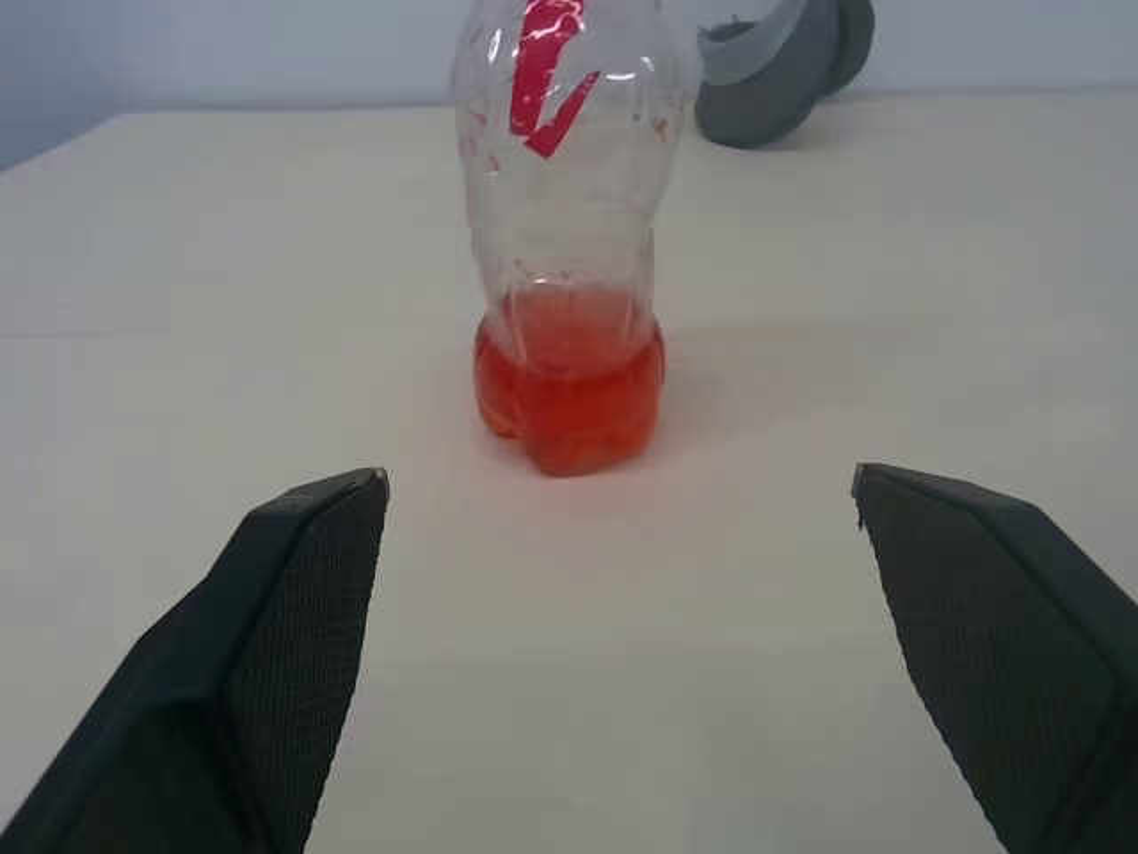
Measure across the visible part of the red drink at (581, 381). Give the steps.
Actual size: about 5.9 cm
Endpoints: (475, 381), (662, 381)
Size in pixels = 662 - 475 = 187 px
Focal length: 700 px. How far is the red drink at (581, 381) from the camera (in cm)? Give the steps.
Depth = focal length * actual size / size in pixels = 700 * 5.9 / 187 = 22.1 cm
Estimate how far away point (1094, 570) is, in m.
0.07
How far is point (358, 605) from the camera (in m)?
0.09
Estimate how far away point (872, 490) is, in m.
0.10
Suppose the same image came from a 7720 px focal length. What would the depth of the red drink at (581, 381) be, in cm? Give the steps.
Depth = focal length * actual size / size in pixels = 7720 * 5.9 / 187 = 243.6 cm
